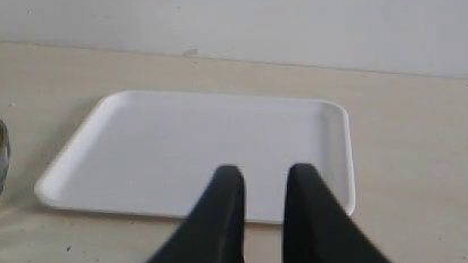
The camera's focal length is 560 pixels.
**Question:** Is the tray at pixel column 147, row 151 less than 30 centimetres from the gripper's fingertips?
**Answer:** No

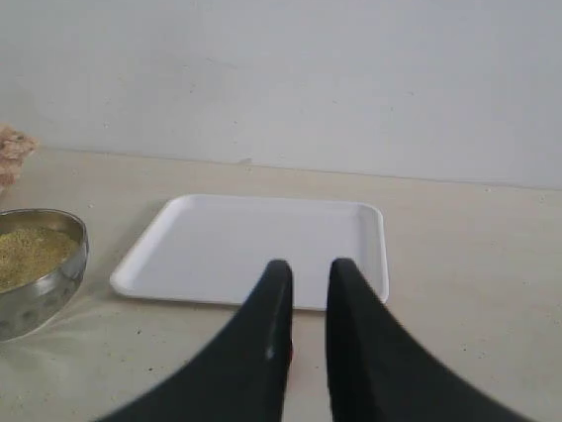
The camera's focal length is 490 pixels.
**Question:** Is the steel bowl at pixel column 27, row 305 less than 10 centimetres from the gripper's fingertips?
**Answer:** No

